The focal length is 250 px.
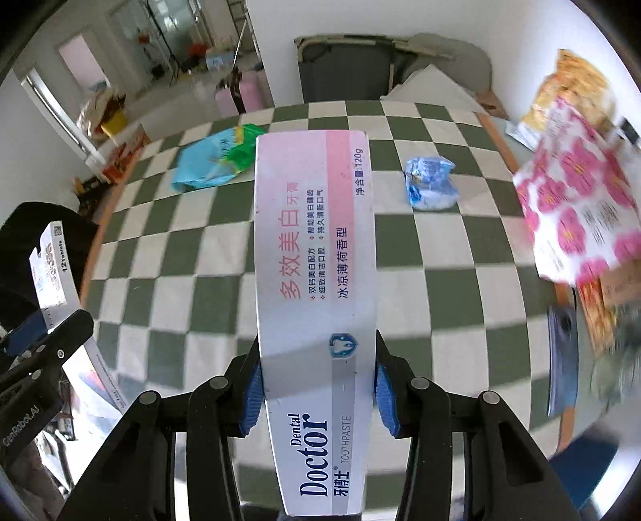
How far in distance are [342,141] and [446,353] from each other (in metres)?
0.247

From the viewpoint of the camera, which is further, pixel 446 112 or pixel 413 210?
pixel 446 112

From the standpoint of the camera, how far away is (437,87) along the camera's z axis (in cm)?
63.8

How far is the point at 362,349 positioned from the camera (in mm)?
92

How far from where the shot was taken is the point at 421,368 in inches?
9.31

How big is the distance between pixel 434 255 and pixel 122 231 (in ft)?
1.709

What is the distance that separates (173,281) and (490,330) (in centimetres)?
41.9

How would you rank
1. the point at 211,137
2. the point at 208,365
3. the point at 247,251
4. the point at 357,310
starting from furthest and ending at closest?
the point at 211,137 → the point at 247,251 → the point at 208,365 → the point at 357,310

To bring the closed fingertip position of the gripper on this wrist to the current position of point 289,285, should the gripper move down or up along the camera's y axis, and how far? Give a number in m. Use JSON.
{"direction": "up", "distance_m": 0.031}

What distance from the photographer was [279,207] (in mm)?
90

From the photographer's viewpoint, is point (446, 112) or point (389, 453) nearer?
point (389, 453)

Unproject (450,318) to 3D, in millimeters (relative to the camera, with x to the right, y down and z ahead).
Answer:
(153, 54, 254)

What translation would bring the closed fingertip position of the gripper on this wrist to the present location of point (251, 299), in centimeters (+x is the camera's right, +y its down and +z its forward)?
(-7.9, -0.4, 14.7)

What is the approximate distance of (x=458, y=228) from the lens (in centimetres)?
29.1

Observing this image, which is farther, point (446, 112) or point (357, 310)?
point (446, 112)

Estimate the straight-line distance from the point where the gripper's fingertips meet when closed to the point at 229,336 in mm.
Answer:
173

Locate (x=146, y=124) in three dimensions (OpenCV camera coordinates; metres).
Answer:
(-1.969, -1.686, 1.919)

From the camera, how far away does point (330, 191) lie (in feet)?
0.293

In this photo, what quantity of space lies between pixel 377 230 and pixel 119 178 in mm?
2184

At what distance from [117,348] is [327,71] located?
43.90 inches

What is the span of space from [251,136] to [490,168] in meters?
0.408

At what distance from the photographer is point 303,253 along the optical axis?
0.091m

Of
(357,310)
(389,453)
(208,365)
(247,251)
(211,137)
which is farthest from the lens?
(211,137)

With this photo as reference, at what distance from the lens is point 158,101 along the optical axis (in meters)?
2.127

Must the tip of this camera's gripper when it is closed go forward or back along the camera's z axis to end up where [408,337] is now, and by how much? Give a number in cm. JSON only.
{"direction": "forward", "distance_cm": 12.2}

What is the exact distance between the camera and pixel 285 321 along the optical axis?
92 millimetres

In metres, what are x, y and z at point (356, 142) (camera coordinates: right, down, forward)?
(0.015, -0.051, 0.088)
